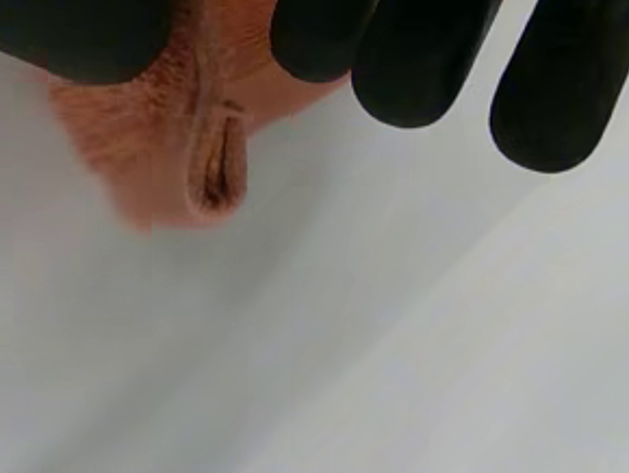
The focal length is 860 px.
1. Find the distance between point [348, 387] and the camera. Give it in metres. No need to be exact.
Approximately 0.26 metres.
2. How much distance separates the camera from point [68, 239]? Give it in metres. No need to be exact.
Maybe 0.22 metres.
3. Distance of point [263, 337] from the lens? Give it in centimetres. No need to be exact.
25 centimetres.
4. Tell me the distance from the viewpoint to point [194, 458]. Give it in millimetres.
235 millimetres or so.
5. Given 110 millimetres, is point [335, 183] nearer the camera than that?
No.
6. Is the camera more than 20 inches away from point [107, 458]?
No.
